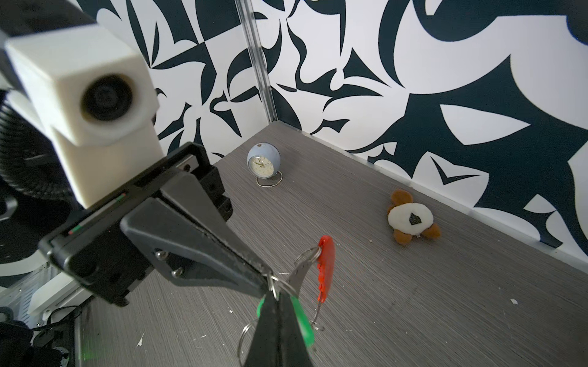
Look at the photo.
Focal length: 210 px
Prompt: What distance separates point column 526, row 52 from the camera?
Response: Roughly 0.273 m.

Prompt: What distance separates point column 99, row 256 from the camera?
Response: Roughly 0.105 m.

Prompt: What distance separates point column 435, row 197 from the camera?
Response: Roughly 0.467 m.

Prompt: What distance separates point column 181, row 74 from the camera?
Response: Roughly 0.582 m.

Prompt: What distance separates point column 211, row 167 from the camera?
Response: Roughly 0.165 m.

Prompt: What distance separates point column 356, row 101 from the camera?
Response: Roughly 0.512 m.

